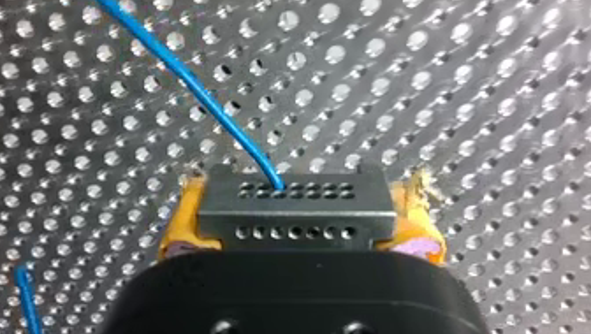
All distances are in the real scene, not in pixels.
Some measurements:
The distance of the spot at column 389, row 301 from the spot at column 115, row 257 is about 306 mm.
From the look of it, the spot at column 547, row 130 is 267 mm from the camera.
The additional distance from the camera to the spot at column 115, row 257, beyond the spot at column 389, row 301, is 273 mm.
The camera depth at the spot at column 512, row 116 is 266 mm.
The spot at column 118, row 287 lies at roughly 361 mm from the camera.
